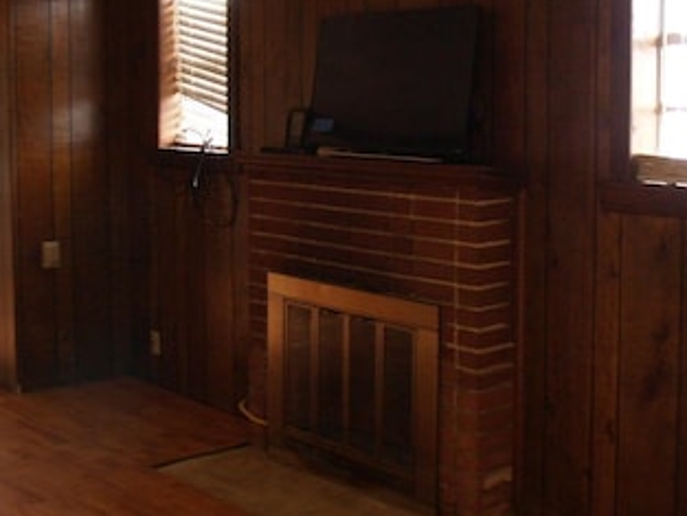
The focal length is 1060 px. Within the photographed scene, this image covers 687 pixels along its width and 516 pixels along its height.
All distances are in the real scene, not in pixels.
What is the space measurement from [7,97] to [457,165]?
281 cm

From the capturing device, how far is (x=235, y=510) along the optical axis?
407 centimetres

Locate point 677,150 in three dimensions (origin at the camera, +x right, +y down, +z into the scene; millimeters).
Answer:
(1060, -339, 3284)

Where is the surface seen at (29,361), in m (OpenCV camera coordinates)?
(-1.61, 0.52, 5.70)

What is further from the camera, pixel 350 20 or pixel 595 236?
pixel 350 20

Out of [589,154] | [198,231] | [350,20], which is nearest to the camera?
[589,154]

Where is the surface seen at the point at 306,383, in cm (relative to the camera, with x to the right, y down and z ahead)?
(-15, 51, 442)

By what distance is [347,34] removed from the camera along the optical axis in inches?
167

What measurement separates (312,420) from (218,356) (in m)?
1.09

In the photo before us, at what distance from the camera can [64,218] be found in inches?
226

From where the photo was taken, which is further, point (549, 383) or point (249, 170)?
point (249, 170)

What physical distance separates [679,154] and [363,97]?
136cm

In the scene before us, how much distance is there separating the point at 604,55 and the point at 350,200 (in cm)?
120

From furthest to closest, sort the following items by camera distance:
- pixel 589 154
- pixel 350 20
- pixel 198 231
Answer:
pixel 198 231, pixel 350 20, pixel 589 154

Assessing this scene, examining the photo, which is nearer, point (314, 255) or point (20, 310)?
point (314, 255)

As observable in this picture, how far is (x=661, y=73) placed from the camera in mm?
3301

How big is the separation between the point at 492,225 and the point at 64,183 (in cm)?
286

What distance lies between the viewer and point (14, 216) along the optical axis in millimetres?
5589

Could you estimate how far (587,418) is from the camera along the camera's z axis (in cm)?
361

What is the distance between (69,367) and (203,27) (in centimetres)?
196

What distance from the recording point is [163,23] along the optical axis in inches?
216

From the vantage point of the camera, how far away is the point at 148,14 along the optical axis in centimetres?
560

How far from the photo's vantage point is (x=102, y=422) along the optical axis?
5181 mm
